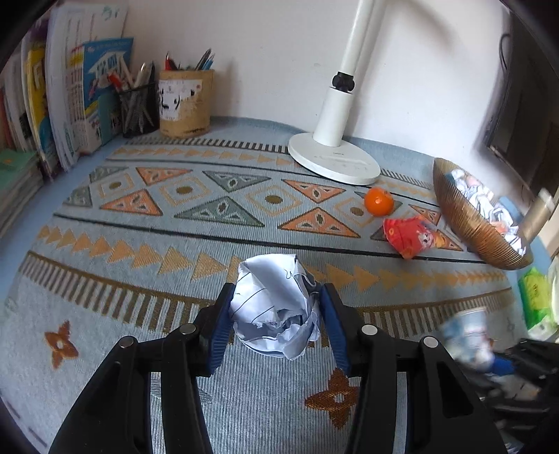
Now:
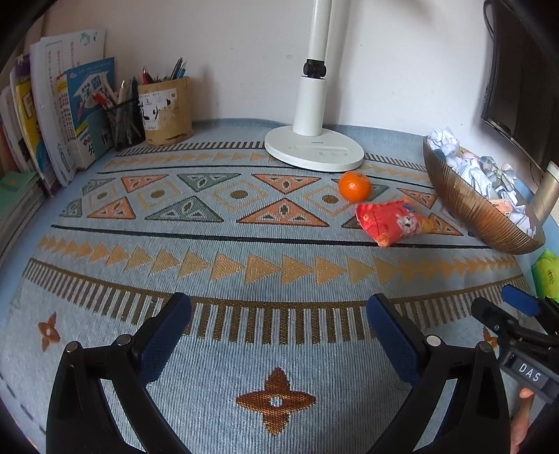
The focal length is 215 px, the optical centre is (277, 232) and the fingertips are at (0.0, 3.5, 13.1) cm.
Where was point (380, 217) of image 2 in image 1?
[404, 232]
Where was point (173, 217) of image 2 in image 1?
[208, 217]
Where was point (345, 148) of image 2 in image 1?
[364, 162]
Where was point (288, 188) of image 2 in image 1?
[319, 197]
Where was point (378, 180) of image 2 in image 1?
[393, 195]
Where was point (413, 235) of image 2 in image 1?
[428, 249]
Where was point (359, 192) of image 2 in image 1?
[384, 207]
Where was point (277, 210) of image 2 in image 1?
[314, 218]
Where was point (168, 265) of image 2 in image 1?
[213, 270]
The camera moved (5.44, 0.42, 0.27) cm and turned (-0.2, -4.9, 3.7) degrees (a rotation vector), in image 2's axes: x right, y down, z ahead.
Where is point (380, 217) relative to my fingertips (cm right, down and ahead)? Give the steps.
Same point in image 1: (404, 232)
Lens distortion: too large to triangulate
Depth by eye ≈ 18.2 cm
Right of the camera ≈ 9.5 cm
Down from the camera ≈ -1.4 cm
Offset = (right, down, depth) − fingertips = (9.5, -1.4, 18.2) − (0.0, 3.5, 13.1) = (9.5, -4.9, 5.1) cm
Would the fingertips close on that exact spot? no
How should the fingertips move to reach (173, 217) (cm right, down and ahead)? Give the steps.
Same point in image 1: (208, 217)
Lens distortion: too large to triangulate
Depth by eye ≈ 19.5 cm
Right of the camera ≈ -10.3 cm
Down from the camera ≈ -1.6 cm
Offset = (right, down, depth) − fingertips = (-10.3, -1.6, 19.5) − (0.0, 3.5, 13.1) = (-10.3, -5.1, 6.4) cm
Would the fingertips close on that exact spot? no
